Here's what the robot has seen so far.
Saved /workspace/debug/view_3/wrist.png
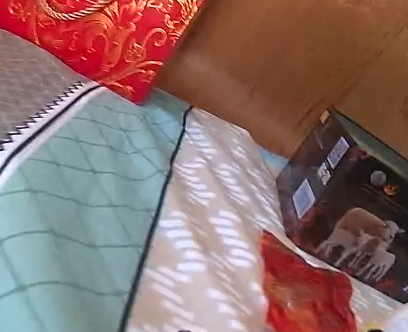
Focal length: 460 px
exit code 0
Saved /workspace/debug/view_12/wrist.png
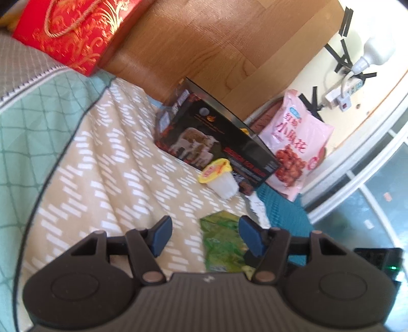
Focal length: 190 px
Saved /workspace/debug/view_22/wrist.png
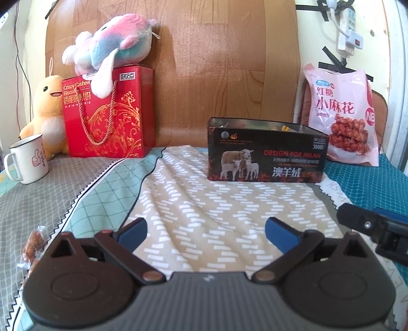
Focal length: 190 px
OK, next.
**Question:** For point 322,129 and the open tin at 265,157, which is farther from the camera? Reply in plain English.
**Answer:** From the camera's viewpoint, the farther of point 322,129 and the open tin at 265,157 is point 322,129.

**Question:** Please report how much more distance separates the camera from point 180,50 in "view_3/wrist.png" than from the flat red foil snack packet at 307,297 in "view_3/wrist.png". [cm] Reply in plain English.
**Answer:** The range offset of point 180,50 in "view_3/wrist.png" beyond the flat red foil snack packet at 307,297 in "view_3/wrist.png" is 22.4 centimeters.

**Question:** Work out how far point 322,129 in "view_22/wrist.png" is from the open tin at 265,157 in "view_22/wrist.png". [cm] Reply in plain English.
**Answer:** Point 322,129 in "view_22/wrist.png" and the open tin at 265,157 in "view_22/wrist.png" are 21.2 centimeters apart.

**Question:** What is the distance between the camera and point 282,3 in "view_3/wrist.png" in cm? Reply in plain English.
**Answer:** From the lens, point 282,3 in "view_3/wrist.png" is about 44.7 centimeters away.

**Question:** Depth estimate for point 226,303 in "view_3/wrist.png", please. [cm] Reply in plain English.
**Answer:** Measured from the camera, point 226,303 in "view_3/wrist.png" is 20.4 centimeters away.

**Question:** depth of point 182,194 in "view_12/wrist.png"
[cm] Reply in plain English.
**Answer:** The distance from the camera to point 182,194 in "view_12/wrist.png" is 21.1 centimeters.

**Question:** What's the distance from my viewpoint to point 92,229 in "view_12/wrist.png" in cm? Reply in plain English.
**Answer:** Along the camera's viewing axis, point 92,229 in "view_12/wrist.png" is 10.9 centimeters out.

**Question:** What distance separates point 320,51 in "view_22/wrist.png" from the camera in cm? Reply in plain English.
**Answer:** Along the camera's viewing axis, point 320,51 in "view_22/wrist.png" is 36.4 centimeters out.

